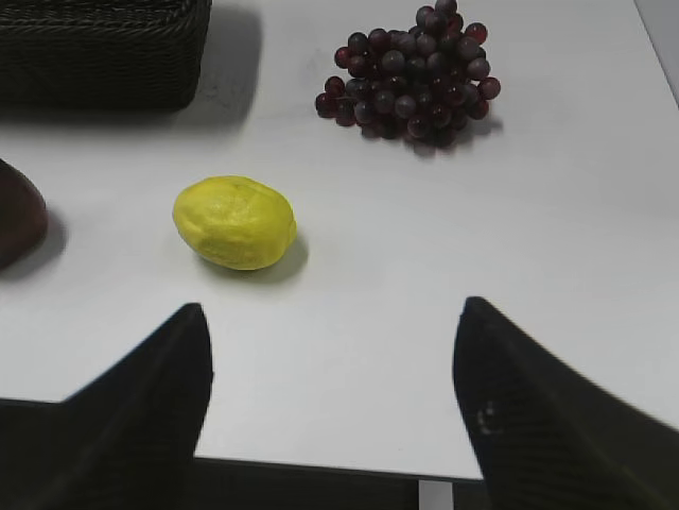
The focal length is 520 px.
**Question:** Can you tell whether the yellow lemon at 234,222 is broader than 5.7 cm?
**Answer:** Yes

